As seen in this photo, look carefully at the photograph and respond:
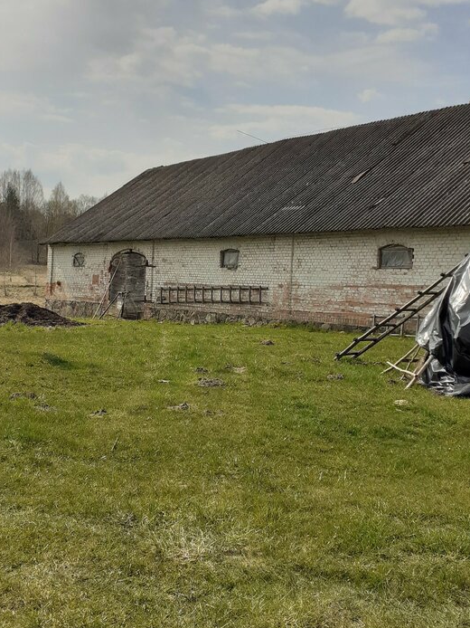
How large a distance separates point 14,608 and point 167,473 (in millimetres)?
2196

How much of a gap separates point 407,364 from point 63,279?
63.8ft

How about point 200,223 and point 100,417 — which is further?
point 200,223

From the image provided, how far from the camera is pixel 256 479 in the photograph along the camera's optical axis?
17.4 feet

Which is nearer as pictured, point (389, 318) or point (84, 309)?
point (389, 318)

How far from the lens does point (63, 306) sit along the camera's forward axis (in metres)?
25.5

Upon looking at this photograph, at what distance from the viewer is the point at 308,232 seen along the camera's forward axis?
18445mm

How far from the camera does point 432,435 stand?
22.9 ft

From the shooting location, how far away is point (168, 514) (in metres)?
4.51

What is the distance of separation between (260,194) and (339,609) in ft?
64.9

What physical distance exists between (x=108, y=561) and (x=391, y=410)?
16.4 ft

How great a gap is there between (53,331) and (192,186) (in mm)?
13195

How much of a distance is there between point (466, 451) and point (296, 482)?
6.87 ft

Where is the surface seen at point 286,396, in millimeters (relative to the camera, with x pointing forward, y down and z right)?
(8369, 1076, 661)

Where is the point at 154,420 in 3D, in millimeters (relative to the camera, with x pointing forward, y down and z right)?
(6925, 1159, -892)

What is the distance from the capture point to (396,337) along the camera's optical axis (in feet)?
51.1

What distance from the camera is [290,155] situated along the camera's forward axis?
24.4 meters

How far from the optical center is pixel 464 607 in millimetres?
3544

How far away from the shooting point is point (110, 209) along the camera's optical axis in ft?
91.7

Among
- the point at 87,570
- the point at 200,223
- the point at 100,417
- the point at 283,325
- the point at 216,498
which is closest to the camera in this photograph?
the point at 87,570

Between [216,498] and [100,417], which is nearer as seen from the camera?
[216,498]

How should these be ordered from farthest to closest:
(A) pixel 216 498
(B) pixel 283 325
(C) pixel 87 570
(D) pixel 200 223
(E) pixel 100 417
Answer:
(D) pixel 200 223 > (B) pixel 283 325 > (E) pixel 100 417 > (A) pixel 216 498 > (C) pixel 87 570

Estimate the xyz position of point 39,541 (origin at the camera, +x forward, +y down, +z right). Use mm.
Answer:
(3981, 1433, -1238)
